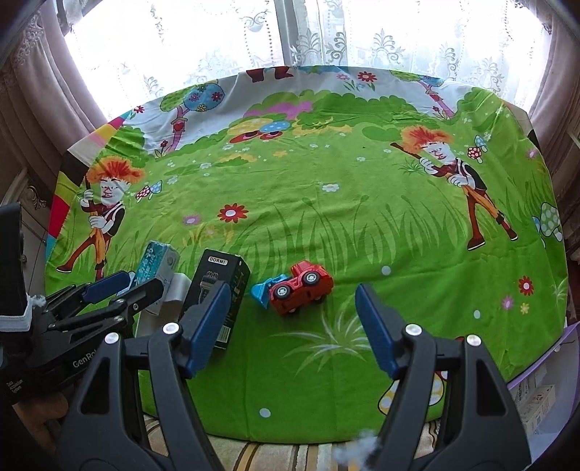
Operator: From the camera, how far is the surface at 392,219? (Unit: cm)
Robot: 24.0 centimetres
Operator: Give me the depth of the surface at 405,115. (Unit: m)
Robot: 0.370 metres
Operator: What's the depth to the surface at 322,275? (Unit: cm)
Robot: 17.8 centimetres
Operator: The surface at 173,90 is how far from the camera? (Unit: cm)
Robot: 47.6 centimetres
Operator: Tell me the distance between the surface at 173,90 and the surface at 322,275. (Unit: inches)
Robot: 24.8 inches
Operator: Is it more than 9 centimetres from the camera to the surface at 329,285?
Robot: yes
